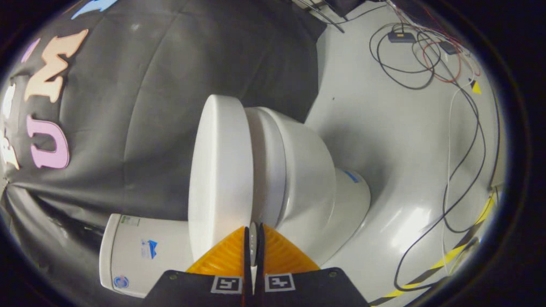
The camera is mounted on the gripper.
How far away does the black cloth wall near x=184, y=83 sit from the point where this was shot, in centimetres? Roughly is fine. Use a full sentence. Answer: In camera coordinates, the black cloth wall near x=184, y=83 has a depth of 51 centimetres.
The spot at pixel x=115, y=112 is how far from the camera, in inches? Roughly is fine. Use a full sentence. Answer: From the lens, the spot at pixel x=115, y=112 is about 17 inches away.
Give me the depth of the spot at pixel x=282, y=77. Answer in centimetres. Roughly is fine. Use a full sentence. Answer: The spot at pixel x=282, y=77 is at a depth of 65 centimetres.
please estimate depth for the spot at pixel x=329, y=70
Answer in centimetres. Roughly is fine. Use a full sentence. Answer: The spot at pixel x=329, y=70 is at a depth of 77 centimetres.
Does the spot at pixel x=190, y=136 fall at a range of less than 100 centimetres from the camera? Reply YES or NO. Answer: YES.
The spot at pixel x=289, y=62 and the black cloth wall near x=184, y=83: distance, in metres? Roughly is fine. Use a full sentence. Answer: A straight line from the spot at pixel x=289, y=62 to the black cloth wall near x=184, y=83 would be 0.42 metres long.
